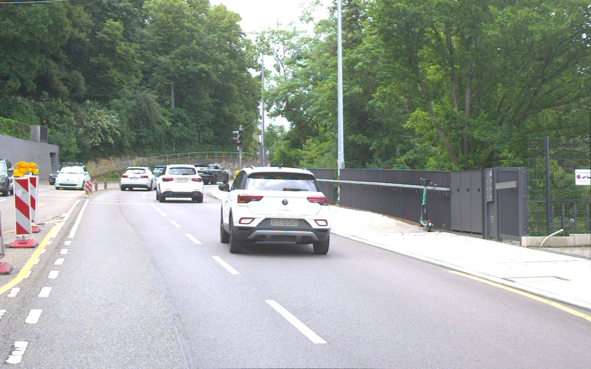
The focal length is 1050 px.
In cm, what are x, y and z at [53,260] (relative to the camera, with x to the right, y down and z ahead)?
(-379, 125, 1667)

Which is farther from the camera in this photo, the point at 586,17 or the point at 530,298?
the point at 586,17

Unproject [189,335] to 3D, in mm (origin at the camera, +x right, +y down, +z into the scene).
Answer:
(-935, 1388, 9482)

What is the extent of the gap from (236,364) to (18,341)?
2.09m

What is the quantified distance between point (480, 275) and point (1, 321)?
309 inches

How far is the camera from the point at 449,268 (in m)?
17.0

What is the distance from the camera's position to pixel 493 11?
82.7 ft

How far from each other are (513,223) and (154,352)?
46.0 feet

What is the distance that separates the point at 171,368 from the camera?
8.07 meters

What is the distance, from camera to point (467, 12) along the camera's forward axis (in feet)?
83.8

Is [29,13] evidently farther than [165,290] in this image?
Yes

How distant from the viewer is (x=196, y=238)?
74.2 ft

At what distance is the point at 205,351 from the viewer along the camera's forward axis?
28.6 feet

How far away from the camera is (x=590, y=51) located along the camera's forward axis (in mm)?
24577

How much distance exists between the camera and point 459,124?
90.0 ft

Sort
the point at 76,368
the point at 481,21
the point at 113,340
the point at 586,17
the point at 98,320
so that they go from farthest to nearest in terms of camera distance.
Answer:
the point at 481,21 > the point at 586,17 > the point at 98,320 > the point at 113,340 > the point at 76,368

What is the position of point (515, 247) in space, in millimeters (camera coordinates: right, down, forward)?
(4291, 1293, 20394)

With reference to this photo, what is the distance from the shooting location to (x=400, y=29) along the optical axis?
25597mm

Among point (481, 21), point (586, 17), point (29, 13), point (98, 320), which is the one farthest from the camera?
point (29, 13)

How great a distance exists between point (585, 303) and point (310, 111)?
2069 inches

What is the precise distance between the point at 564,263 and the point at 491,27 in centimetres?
821

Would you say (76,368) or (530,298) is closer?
(76,368)

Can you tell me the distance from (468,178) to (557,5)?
15.2 feet
